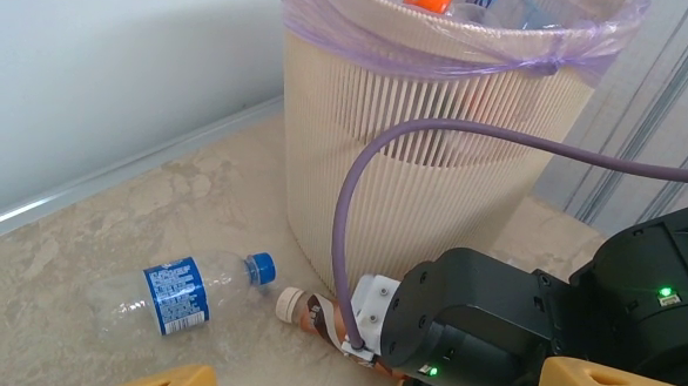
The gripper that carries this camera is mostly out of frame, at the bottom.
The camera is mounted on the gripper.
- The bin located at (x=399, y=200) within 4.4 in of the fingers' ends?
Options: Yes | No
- No
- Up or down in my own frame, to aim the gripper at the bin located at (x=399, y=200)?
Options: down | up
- down
